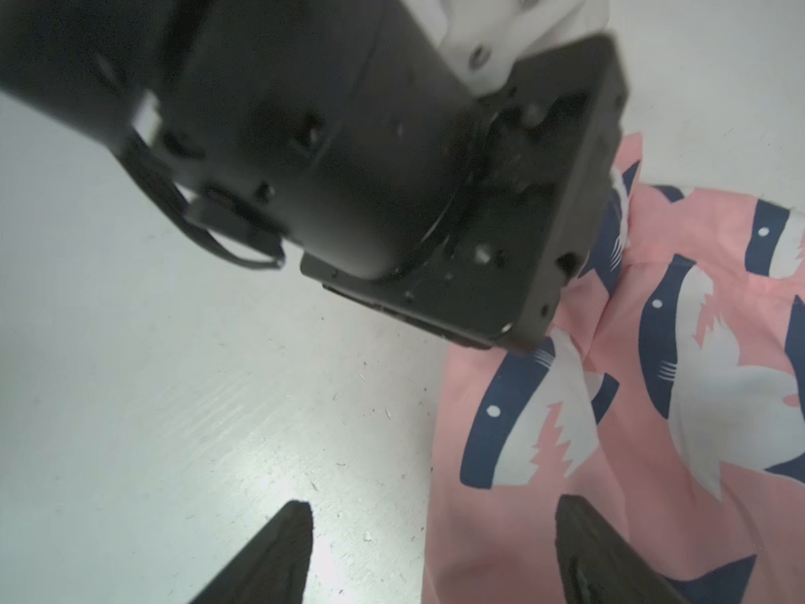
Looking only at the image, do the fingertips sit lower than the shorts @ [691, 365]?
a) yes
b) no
a
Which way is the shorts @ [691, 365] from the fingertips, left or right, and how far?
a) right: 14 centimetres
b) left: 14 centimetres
a
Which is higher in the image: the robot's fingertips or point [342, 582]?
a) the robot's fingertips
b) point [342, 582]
a
